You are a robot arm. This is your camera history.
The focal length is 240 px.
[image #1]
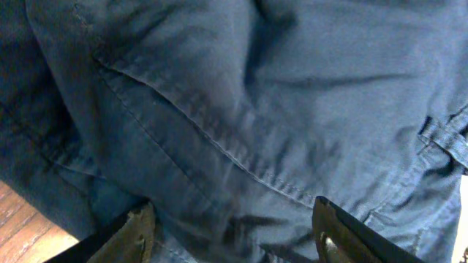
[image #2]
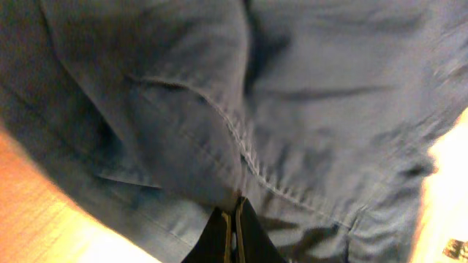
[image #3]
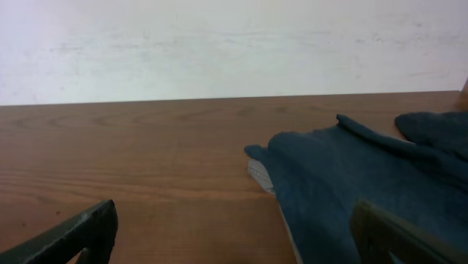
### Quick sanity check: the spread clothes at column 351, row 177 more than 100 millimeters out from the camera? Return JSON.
{"answer": true}

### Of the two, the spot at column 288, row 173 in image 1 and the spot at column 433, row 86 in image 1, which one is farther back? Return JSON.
{"answer": "spot at column 433, row 86 in image 1"}

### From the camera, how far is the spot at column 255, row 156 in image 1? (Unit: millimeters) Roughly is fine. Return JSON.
{"answer_mm": 112}

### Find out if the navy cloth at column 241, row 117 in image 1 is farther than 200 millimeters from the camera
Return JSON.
{"answer": false}

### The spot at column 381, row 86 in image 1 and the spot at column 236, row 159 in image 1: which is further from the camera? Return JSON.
{"answer": "spot at column 381, row 86 in image 1"}

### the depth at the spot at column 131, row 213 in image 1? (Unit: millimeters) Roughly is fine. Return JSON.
{"answer_mm": 78}

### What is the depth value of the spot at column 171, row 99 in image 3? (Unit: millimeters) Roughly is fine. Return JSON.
{"answer_mm": 619}

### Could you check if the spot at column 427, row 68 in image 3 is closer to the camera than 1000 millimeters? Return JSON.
{"answer": true}

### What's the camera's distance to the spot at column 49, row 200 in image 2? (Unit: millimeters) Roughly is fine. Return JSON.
{"answer_mm": 116}

